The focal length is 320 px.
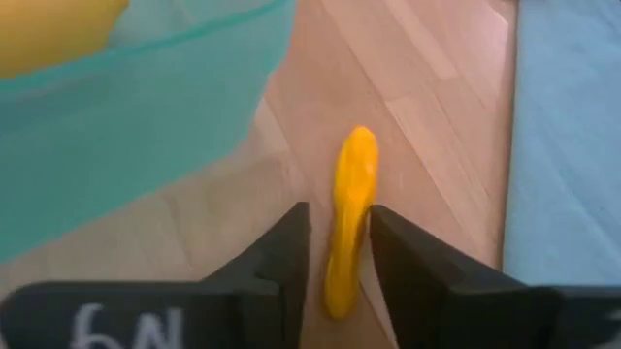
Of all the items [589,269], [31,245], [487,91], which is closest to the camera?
[31,245]

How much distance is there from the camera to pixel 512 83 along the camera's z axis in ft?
0.519

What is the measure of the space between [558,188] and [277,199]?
0.121 meters

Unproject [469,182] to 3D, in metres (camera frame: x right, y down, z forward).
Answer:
(0.066, 0.004, 0.130)

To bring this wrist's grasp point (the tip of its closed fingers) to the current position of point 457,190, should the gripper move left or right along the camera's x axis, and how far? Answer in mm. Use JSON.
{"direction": "right", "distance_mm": 50}

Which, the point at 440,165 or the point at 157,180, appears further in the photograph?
the point at 440,165

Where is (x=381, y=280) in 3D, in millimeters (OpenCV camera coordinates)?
(22, 33, 94)

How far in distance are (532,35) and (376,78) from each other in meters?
0.104

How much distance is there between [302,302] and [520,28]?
19.0cm

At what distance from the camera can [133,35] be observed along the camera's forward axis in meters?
0.124

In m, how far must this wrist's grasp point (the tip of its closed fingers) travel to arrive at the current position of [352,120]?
0.046

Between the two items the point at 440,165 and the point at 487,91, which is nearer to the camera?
the point at 440,165

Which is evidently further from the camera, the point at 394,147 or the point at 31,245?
the point at 394,147

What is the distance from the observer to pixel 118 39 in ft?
0.401

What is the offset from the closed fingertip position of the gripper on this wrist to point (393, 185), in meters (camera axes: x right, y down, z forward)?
(0.022, -0.013, 0.012)

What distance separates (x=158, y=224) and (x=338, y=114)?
3.08 inches

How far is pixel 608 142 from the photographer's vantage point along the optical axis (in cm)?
15.2

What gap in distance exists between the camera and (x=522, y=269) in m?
0.114

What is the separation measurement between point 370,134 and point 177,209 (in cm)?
7.4

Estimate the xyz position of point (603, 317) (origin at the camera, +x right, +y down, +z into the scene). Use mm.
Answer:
(32, 16, 34)

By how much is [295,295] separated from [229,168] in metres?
0.054

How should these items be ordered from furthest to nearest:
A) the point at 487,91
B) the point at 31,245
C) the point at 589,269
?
the point at 487,91
the point at 589,269
the point at 31,245

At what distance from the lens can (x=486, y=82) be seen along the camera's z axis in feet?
0.510

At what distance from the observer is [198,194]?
0.341ft

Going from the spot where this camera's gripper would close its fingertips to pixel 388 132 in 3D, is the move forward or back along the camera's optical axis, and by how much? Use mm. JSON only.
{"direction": "forward", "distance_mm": 22}

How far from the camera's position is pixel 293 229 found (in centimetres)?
8.3

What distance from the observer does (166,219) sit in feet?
0.323
